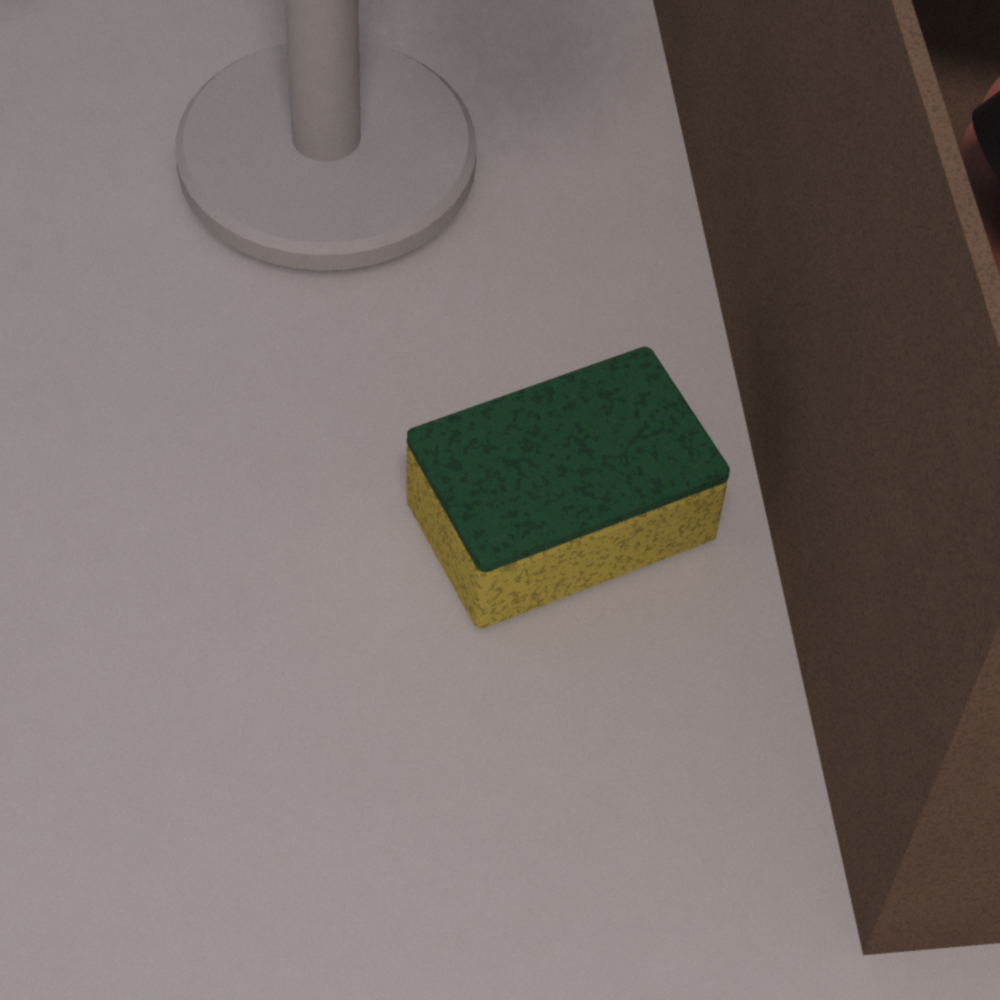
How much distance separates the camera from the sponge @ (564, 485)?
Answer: Approx. 67.2 cm.
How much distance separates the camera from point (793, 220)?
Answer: Approx. 65.1 cm.
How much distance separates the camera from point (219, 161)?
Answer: Approx. 77.8 cm.
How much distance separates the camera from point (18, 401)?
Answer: Approx. 73.1 cm.
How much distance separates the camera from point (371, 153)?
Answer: Approx. 78.4 cm.
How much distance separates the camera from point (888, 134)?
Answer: Approx. 54.5 cm.
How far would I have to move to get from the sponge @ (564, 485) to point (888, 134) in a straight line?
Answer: Approx. 17.1 cm.
